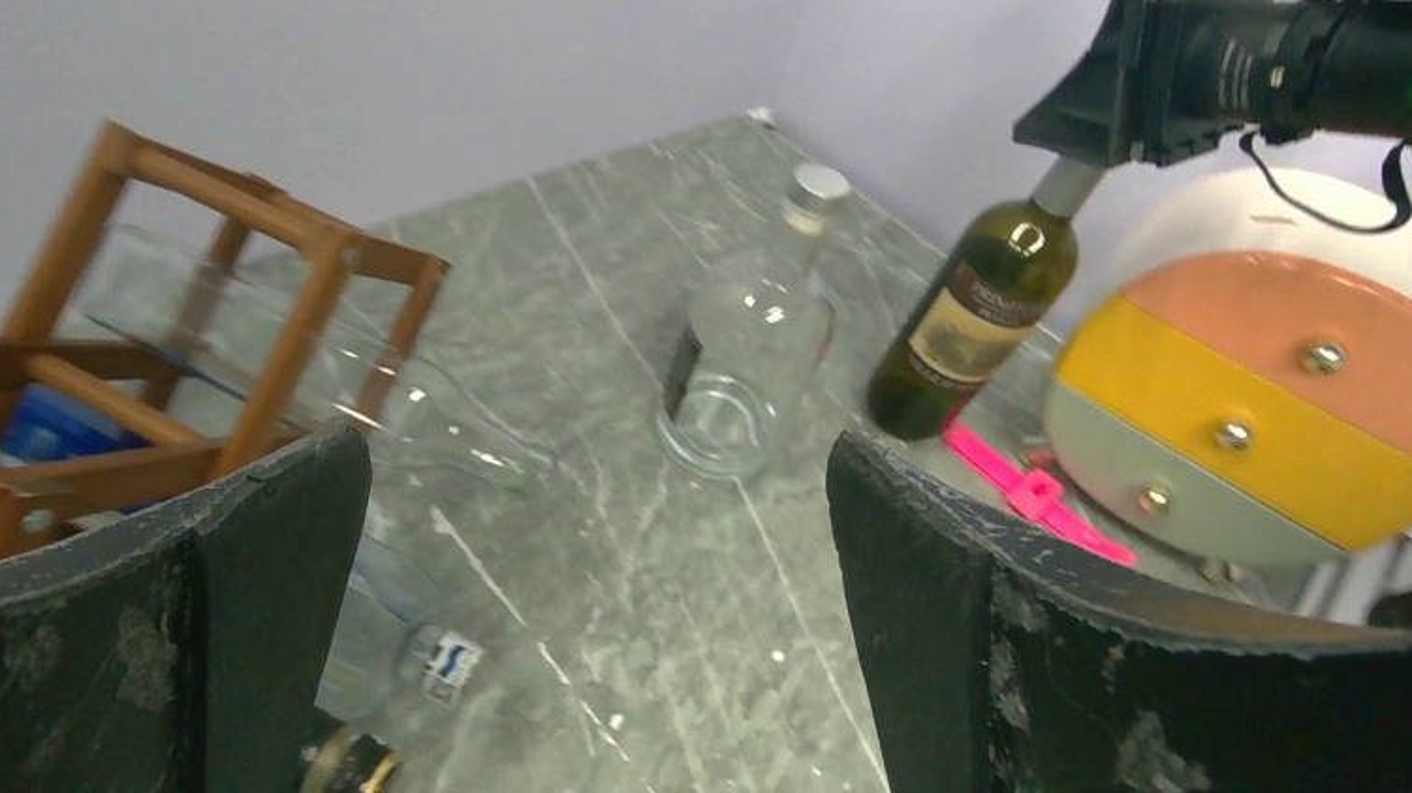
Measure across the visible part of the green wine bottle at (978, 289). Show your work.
Actual size: about 7.1 cm
Endpoints: (944, 264), (1032, 329)
Size in the image = sqrt((1032 - 944)^2 + (329 - 264)^2) = 109 px
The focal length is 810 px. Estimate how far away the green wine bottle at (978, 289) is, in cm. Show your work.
Distance = focal length * actual size / size in the image = 810 * 7.1 / 109 = 52.8 cm
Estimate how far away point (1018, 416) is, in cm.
70.3
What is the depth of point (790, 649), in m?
0.509
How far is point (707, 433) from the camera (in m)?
0.567
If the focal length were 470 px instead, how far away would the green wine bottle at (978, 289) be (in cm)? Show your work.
Distance = focal length * actual size / size in the image = 470 * 7.1 / 109 = 30.6 cm
